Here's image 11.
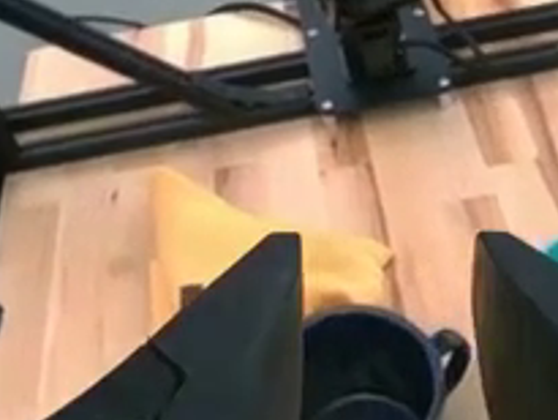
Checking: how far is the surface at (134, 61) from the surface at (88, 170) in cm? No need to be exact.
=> 12
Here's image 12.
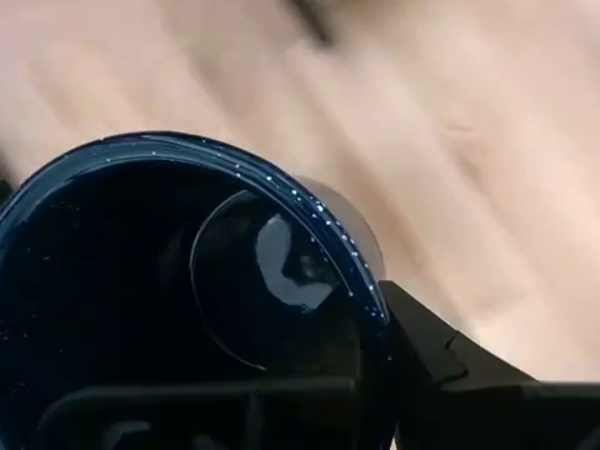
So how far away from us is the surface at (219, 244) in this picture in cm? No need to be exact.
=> 15
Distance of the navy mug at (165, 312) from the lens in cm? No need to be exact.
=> 14
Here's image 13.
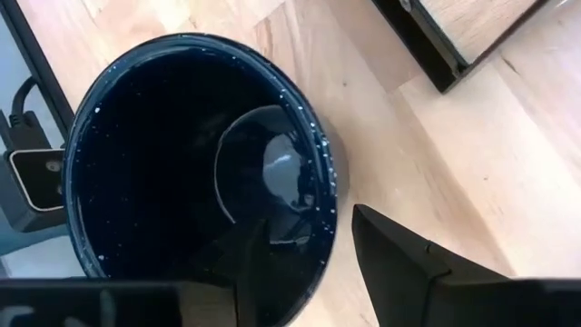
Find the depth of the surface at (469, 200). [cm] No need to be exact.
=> 14
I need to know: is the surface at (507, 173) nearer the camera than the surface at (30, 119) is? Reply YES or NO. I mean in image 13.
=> YES
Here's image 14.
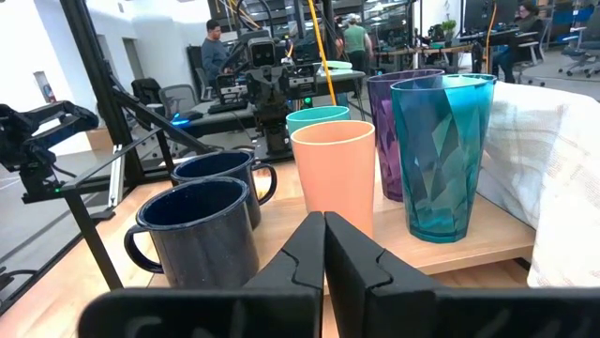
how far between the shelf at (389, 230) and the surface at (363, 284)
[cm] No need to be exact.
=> 30
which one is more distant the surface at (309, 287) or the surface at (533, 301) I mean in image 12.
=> surface at (533, 301)
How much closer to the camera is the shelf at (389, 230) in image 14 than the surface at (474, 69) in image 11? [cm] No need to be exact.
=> 45
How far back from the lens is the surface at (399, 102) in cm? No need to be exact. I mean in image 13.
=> 15
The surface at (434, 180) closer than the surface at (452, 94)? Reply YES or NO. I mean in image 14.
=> NO
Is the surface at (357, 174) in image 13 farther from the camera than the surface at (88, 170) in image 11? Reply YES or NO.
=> NO
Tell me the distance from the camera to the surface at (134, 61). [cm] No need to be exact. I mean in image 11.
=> 77
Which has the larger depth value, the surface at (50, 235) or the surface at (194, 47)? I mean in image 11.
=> surface at (194, 47)
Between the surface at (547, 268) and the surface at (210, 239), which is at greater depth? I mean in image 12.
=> surface at (547, 268)
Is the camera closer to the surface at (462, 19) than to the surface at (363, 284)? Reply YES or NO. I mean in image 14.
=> NO
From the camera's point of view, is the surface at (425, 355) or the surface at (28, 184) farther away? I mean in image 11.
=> surface at (28, 184)
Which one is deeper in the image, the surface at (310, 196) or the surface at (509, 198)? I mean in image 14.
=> surface at (509, 198)
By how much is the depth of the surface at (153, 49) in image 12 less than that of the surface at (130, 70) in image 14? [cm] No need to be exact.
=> 485
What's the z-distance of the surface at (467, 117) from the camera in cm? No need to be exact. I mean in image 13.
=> 14
